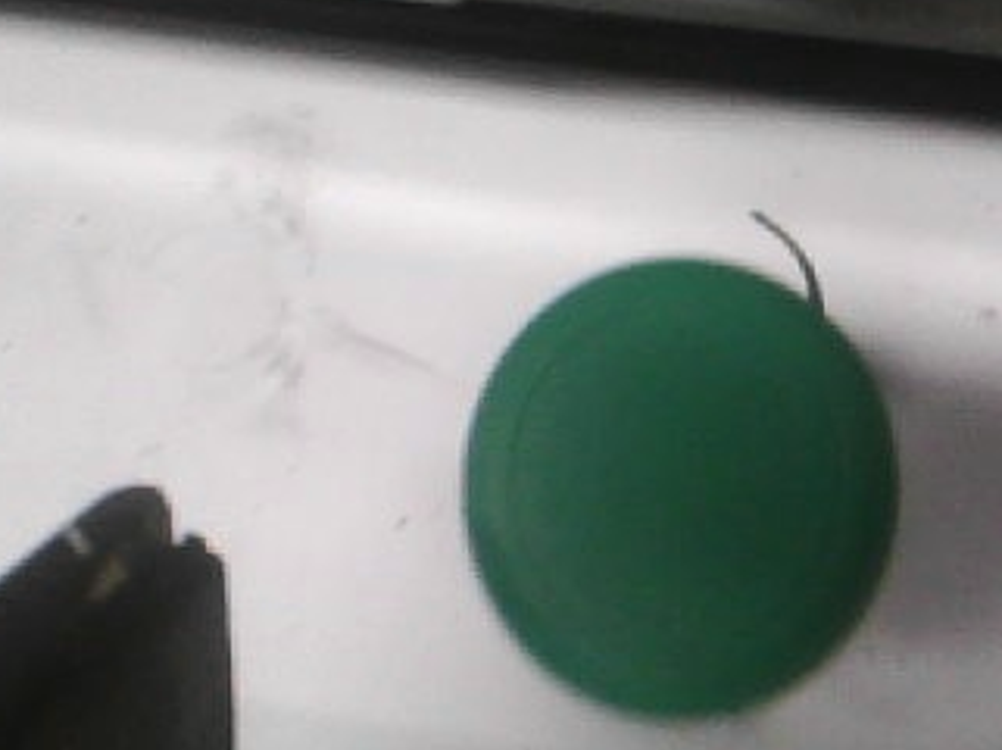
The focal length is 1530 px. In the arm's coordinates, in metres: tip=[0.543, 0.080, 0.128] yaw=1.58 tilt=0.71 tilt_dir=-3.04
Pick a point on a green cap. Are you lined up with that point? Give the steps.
Green cap: at (682, 485)
Going straight down, the gripper lands at: (699, 604)
Gap right in the image ≈ -0.002 m
Gap up in the image ≈ 0.010 m
Image right, in the arm's axes = (cos(yaw), sin(yaw)) = (cos(1.58), sin(1.58)) = (-0.009, 1.000)
Image up, in the arm's axes = (-sin(yaw), cos(yaw)) = (-1.000, -0.009)
Move = gap right · image right + gap up · image up = -0.002 · (-0.009, 1.000) + 0.010 · (-1.000, -0.009) = (-0.010, -0.002) m
Goal = tip + move = (0.543, 0.080) + (-0.010, -0.002) = (0.533, 0.078) m
Distance to move = √((-0.010)² + (-0.002)²) = 0.010 m
Lined up (within 0.02 m)? 0.010 < 0.02, so yes
